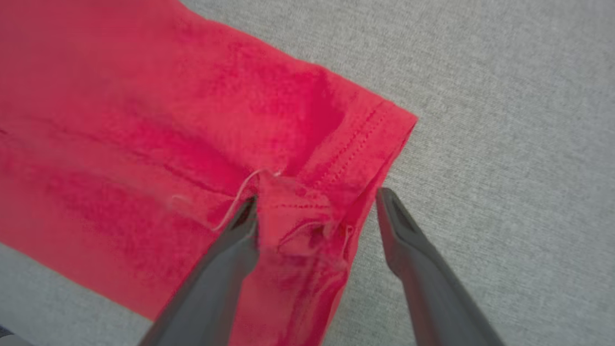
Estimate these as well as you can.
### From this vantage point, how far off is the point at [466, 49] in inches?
About 5.2 in.

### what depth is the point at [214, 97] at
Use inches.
About 5.1 in.

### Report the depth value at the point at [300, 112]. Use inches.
About 5.0 in.

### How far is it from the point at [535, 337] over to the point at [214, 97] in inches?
About 7.3 in.

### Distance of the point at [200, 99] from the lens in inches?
About 5.0 in.

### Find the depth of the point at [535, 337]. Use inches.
About 4.6 in.

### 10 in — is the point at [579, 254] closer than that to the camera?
Yes.

